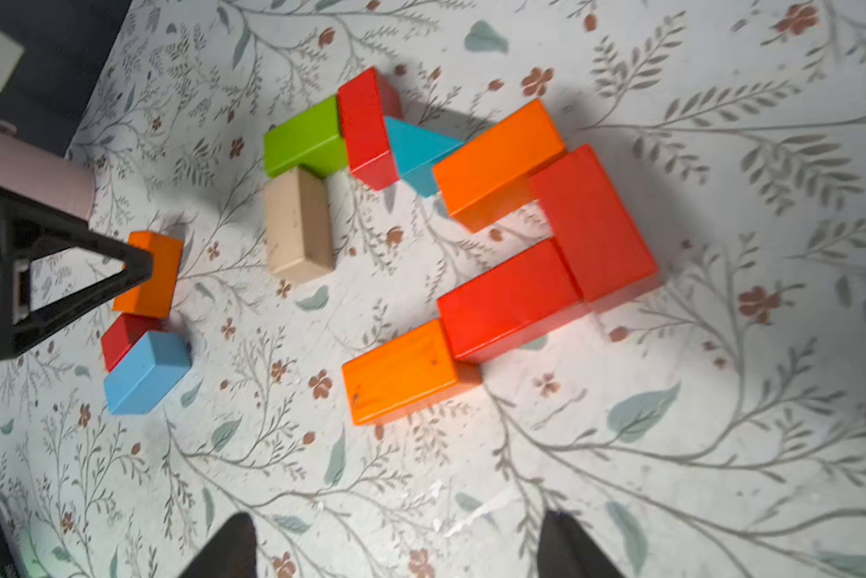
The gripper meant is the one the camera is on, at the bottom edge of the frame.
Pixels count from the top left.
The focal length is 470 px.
The gap between the jaw tips and the orange brick at (404, 376) is about thirteen centimetres.
To line the gripper up with the large red block at (519, 300), it needs to move five centimetres to the right.
